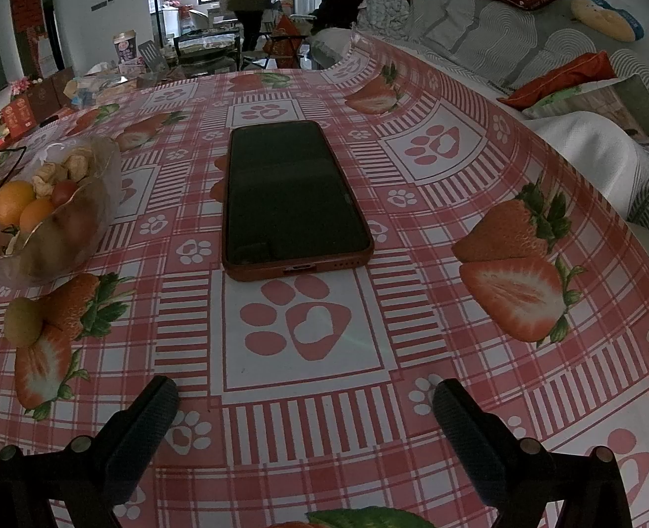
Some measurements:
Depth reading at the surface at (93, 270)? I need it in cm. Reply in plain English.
Approximately 13.8 cm.
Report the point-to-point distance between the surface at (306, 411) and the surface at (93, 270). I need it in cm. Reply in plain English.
It's about 14.0 cm.
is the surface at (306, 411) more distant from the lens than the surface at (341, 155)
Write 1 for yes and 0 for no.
0
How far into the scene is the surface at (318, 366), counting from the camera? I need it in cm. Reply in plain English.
The surface at (318, 366) sits about 11.5 cm away.
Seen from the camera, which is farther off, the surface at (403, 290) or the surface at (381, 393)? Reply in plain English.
The surface at (403, 290).
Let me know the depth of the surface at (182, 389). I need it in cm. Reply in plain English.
Its depth is about 10.3 cm.
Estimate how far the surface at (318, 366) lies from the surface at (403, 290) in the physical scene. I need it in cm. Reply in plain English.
Just about 5.5 cm.
